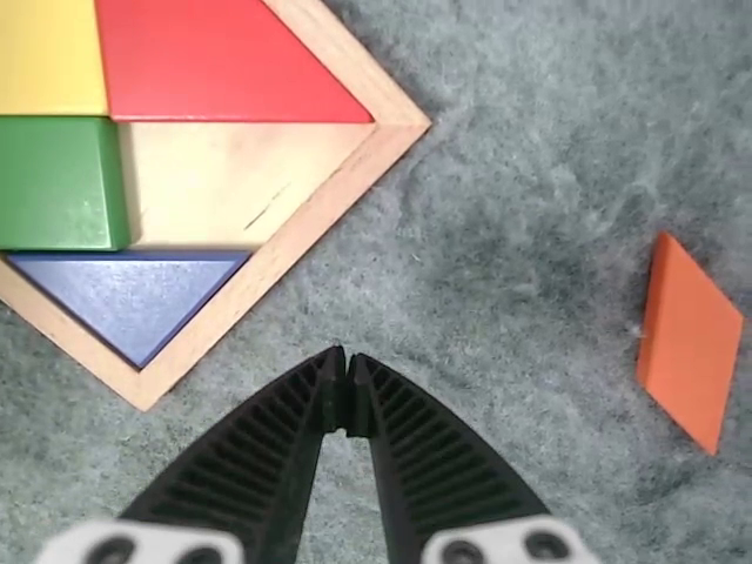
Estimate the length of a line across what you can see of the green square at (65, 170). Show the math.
Actual size ≈ 3.5 cm
Edges: (65, 116), (65, 249)
Apparent size = 249 − 116 = 133 px
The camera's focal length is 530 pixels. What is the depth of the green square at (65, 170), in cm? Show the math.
Depth = focal length × actual size ÷ apparent size = 530 × 3.5 ÷ 133 = 13.9 cm
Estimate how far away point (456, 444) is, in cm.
9.9
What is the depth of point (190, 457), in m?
0.090
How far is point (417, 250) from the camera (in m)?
0.157
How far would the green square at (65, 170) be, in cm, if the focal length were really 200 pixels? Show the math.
Depth = focal length × actual size ÷ apparent size = 200 × 3.5 ÷ 133 = 5.3 cm
